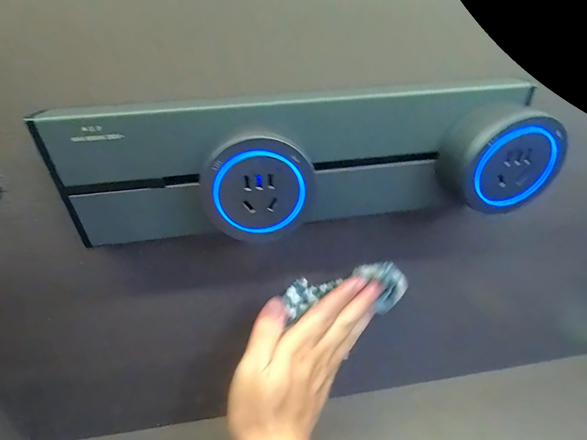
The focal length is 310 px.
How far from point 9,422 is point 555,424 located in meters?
0.56

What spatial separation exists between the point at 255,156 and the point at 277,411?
17.5 cm

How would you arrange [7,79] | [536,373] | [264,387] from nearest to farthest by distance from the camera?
[7,79], [264,387], [536,373]

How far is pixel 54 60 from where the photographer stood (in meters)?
0.10

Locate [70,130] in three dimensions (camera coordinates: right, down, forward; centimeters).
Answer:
(-11.9, -4.7, 16.6)

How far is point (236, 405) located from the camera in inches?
8.63

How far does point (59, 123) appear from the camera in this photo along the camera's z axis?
6.53 inches

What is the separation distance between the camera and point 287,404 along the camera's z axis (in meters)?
0.22

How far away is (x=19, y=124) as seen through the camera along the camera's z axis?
16.2 cm

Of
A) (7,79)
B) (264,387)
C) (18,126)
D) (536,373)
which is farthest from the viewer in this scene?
(536,373)

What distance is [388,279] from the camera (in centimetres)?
26.6

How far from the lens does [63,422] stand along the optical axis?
0.32m

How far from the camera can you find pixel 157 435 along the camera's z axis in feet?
1.13

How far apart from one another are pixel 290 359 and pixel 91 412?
24.9 centimetres

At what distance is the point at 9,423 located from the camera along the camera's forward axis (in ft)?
0.96

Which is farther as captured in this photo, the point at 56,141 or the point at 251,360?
the point at 251,360

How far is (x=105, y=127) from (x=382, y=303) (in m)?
0.24

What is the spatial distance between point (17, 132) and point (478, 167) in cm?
25.6

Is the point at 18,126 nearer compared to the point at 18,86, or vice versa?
the point at 18,86

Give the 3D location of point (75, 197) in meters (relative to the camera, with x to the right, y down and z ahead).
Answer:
(-0.130, -0.014, 0.187)

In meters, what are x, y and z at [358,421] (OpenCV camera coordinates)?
(0.071, 0.221, 0.343)

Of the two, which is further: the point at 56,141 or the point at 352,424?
the point at 352,424
